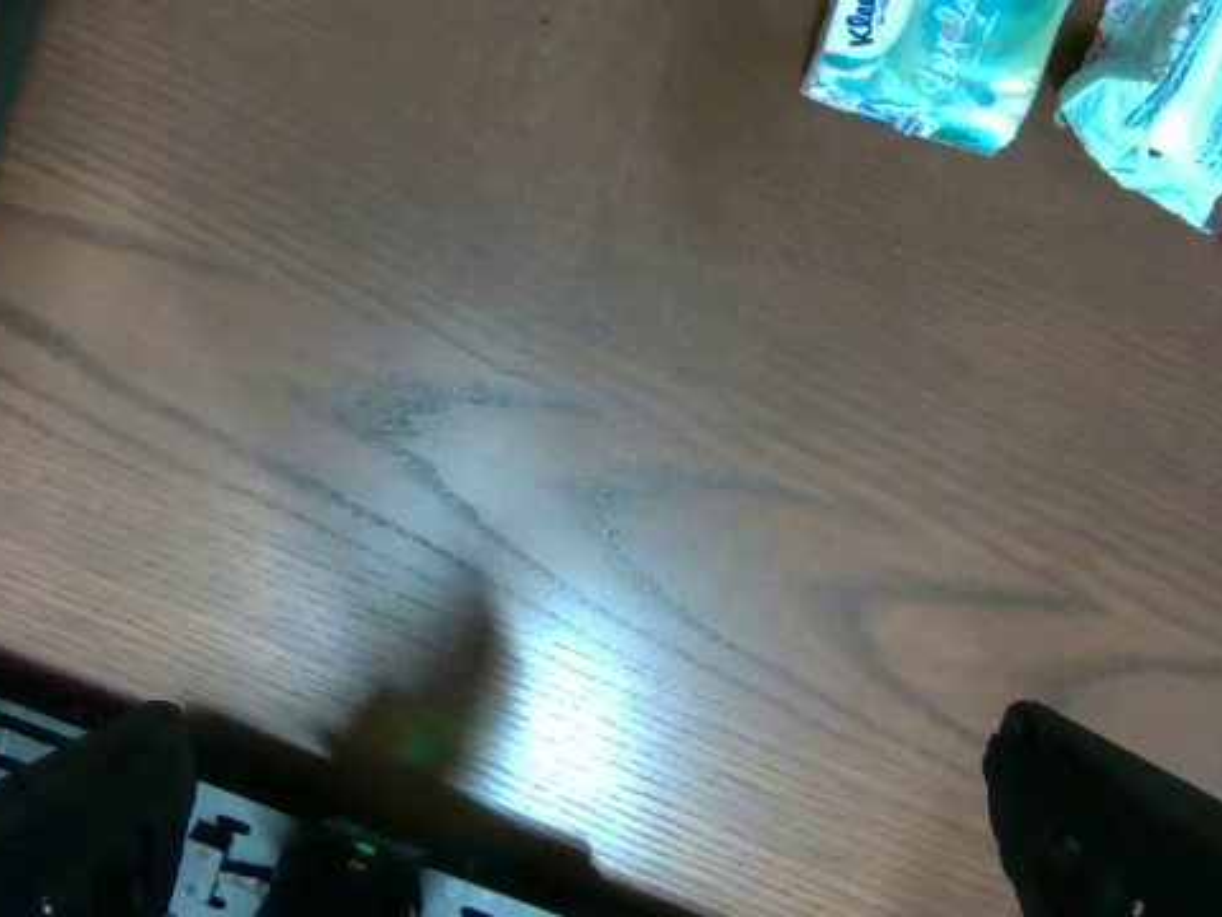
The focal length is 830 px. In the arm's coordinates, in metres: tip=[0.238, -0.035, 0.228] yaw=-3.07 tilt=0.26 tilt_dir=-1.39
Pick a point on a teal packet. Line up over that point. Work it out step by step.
Teal packet: pixel (1162, 90)
Spot straight below the gripper: (595, 429)
Gap right in the picture ≈ 0.177 m
Gap up in the picture ≈ 0.118 m
Picture right, in the arm's axes = (cos(yaw), sin(yaw)) = (cos(-3.07), sin(-3.07)) = (-0.997, -0.072)
Picture up, in the arm's axes = (-sin(yaw), cos(yaw)) = (0.072, -0.997)
Move = gap right × picture right + gap up × picture up = 0.177 × (-0.997, -0.072) + 0.118 × (0.072, -0.997) = (-0.168, -0.130) m
Target = tip + move = (0.238, -0.035) + (-0.168, -0.130) = (0.070, -0.165) m
Distance to move = √((-0.168)² + (-0.130)²) = 0.212 m
Lined up already (within 0.02 m)? 0.212 ≥ 0.02, so no
